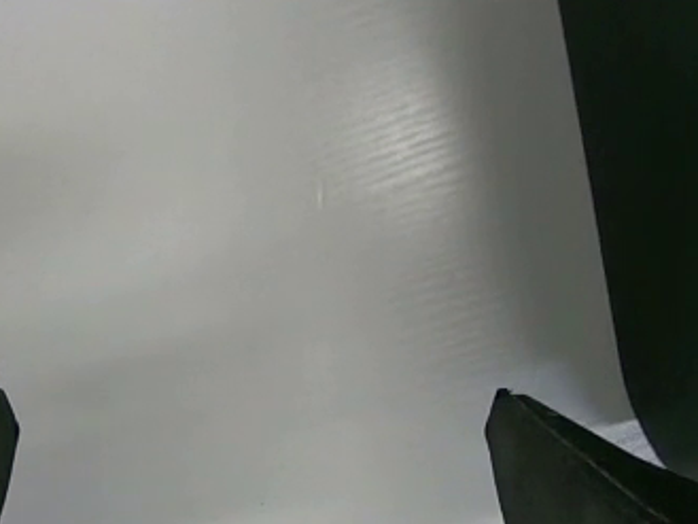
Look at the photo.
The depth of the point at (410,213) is 11.1 inches.
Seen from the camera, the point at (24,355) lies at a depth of 10.6 inches.
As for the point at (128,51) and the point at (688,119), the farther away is the point at (128,51).
